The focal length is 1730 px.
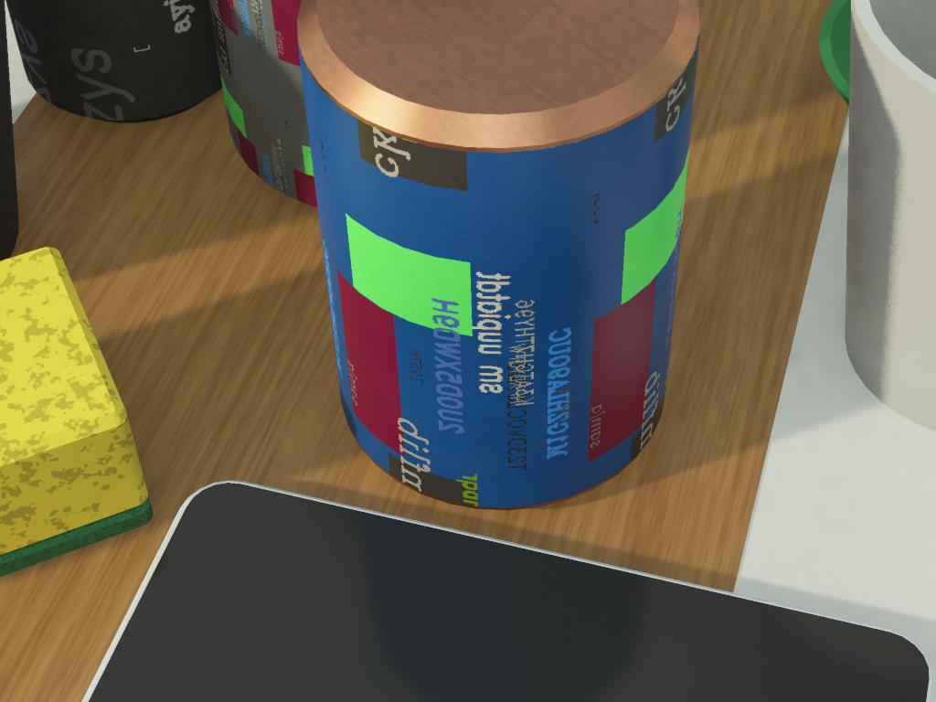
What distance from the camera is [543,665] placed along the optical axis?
0.338m

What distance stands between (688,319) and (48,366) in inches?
5.88

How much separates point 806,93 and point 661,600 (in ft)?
0.576

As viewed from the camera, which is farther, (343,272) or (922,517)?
(922,517)

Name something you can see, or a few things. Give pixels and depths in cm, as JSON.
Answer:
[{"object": "can", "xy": [500, 232], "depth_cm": 30.8}]

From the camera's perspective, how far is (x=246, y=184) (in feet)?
1.464

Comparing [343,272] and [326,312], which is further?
[326,312]

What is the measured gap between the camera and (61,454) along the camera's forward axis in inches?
13.64

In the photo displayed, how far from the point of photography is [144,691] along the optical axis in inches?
13.24

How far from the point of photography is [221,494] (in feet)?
1.208

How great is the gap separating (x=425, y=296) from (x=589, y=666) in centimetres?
8.0

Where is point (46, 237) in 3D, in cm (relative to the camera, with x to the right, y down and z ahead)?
(-10.6, -2.9, 43.5)

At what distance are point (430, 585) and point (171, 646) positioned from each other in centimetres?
5.3

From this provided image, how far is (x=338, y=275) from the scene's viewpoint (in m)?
0.343

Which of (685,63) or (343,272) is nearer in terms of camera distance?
(685,63)

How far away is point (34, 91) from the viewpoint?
1.555 feet

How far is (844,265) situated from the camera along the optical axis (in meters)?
0.422

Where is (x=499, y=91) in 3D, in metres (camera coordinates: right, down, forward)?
(0.005, -0.045, 0.297)
